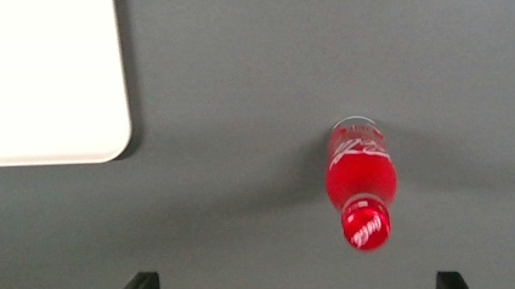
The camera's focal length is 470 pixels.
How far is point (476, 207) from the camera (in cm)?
44.3
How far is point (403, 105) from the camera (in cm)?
42.3
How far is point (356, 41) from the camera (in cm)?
41.1
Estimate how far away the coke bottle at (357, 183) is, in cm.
32.2
